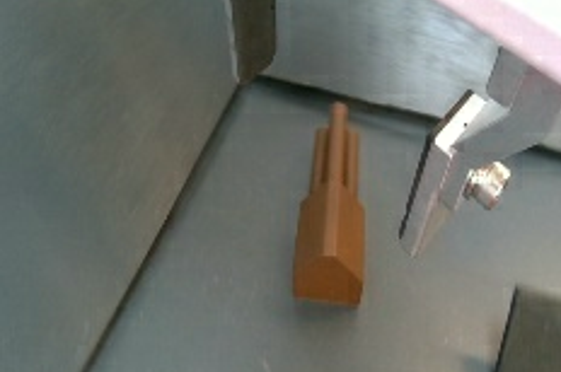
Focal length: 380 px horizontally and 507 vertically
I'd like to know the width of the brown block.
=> Approximately 3.4cm.
